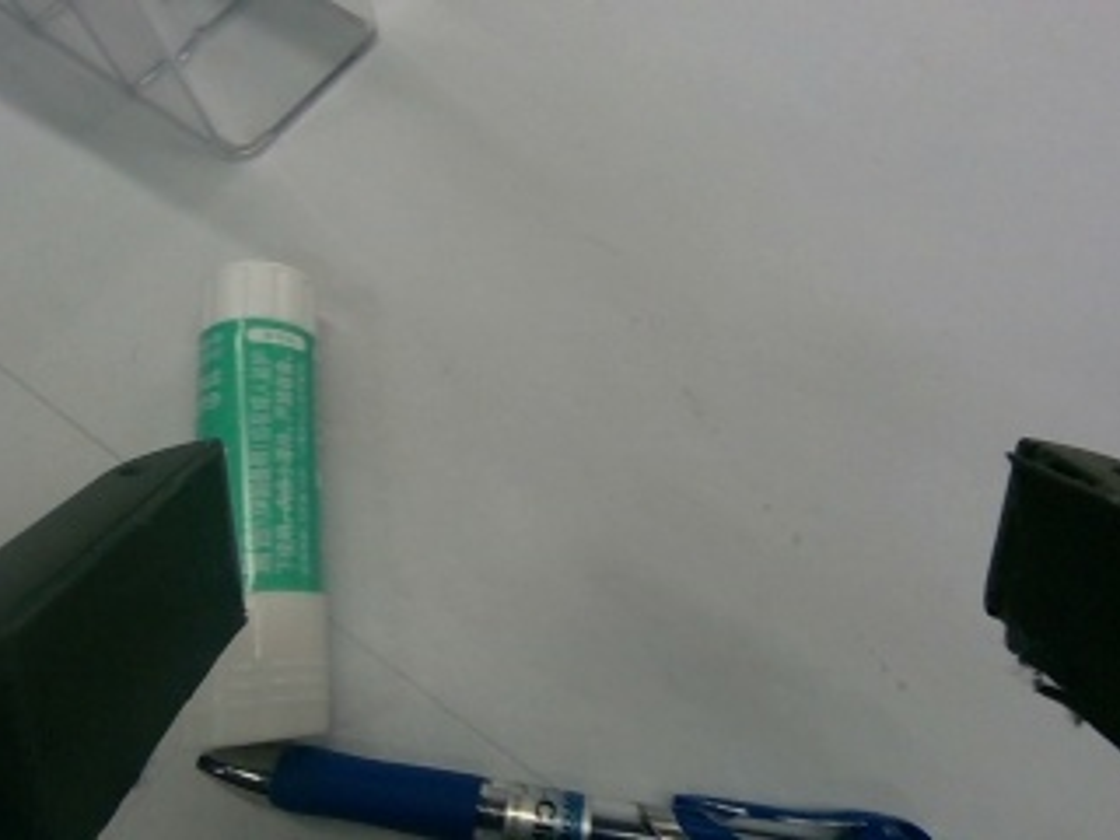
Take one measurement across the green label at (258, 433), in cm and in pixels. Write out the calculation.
Actual size ≈ 5.5 cm
Endpoints: (254, 319), (264, 589)
Size in the image = √((264 - 254)² + (589 - 319)²) = 270 px
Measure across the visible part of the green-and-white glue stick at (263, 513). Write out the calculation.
Actual size ≈ 9.5 cm
Endpoints: (261, 263), (266, 739)
Size in the image = √((266 - 261)² + (739 - 263)²) = 476 px
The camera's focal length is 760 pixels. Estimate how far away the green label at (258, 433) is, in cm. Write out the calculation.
Depth = focal length × actual size / size in the image = 760 × 5.5 / 270 = 15.5 cm
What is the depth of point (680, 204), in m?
0.197
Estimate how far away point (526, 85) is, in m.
0.210
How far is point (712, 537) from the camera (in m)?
0.166
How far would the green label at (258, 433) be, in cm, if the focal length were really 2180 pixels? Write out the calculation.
Depth = focal length × actual size / size in the image = 2180 × 5.5 / 270 = 44.4 cm
